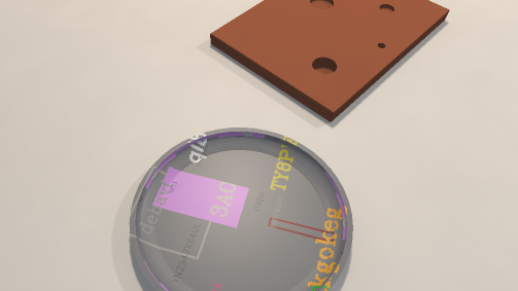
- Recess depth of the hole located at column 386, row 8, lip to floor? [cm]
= 0.4
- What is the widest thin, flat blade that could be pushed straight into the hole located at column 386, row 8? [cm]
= 1.4
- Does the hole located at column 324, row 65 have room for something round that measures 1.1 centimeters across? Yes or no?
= Yes
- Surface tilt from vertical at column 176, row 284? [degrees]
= 70
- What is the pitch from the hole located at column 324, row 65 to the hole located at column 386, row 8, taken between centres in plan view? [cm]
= 10.6
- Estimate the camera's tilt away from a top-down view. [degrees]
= 38
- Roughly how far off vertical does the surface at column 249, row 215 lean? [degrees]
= 90
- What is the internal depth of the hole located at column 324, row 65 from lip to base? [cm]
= 0.9
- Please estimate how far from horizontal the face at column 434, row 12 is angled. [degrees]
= 0
